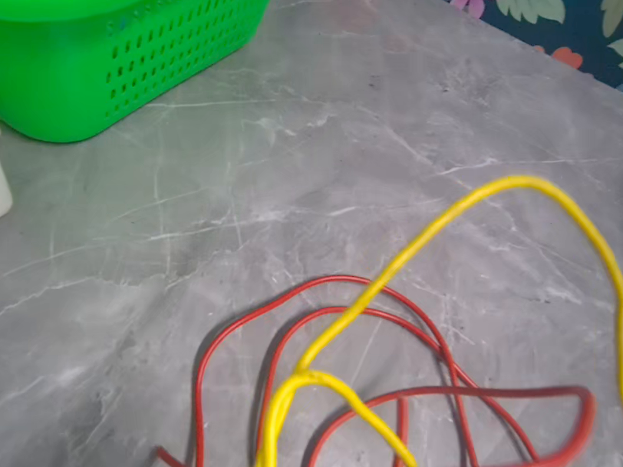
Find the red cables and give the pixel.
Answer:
(200, 387)

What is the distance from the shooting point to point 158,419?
15.1 cm

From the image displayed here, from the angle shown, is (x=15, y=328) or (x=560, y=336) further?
(x=560, y=336)

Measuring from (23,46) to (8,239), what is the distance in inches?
3.20

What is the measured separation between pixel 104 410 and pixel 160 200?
109mm

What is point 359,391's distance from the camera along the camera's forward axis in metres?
0.19

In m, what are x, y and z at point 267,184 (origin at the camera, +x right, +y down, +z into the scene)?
(-0.029, -0.027, 0.247)

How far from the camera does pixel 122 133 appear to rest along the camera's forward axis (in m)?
0.23

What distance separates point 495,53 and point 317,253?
0.33 meters

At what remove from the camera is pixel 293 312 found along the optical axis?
20.2 cm

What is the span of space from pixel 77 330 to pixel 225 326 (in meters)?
0.07

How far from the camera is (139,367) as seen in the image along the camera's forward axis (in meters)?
0.16

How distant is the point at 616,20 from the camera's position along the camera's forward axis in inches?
19.79

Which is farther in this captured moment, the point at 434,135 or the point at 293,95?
the point at 434,135

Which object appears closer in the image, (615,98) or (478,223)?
(478,223)

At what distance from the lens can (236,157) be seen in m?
0.25

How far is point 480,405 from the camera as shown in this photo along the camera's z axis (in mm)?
208

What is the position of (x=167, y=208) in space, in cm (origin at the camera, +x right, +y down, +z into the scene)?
(-8.1, -1.2, 21.3)
